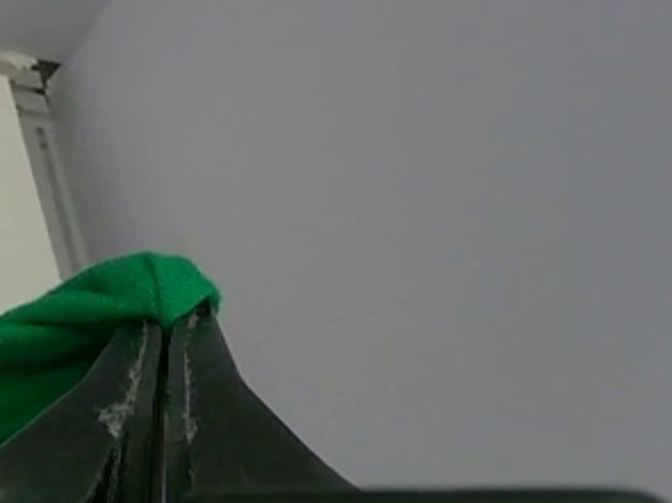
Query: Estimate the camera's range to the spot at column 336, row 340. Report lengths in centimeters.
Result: 60.3 cm or so.
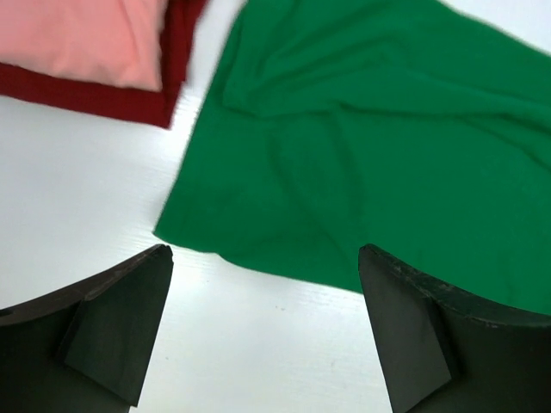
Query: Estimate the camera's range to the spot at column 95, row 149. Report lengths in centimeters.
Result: 29.3 cm or so.
